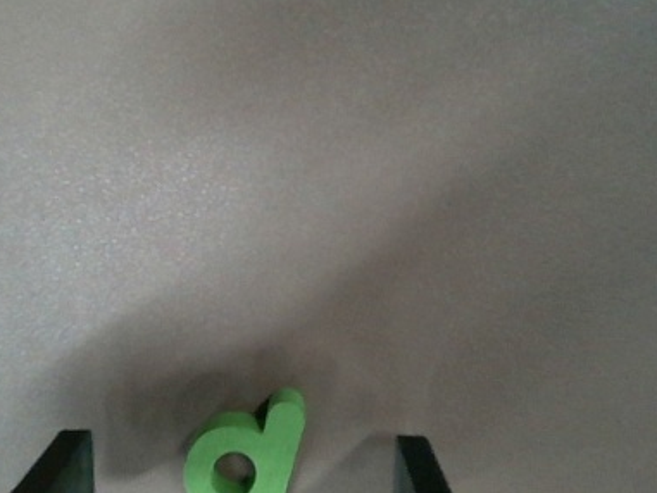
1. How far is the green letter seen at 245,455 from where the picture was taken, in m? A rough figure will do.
0.16
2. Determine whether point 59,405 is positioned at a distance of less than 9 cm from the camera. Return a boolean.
false
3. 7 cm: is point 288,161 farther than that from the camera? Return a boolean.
true
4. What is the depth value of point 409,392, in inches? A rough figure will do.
6
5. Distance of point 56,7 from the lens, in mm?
139
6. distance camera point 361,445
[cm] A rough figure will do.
16
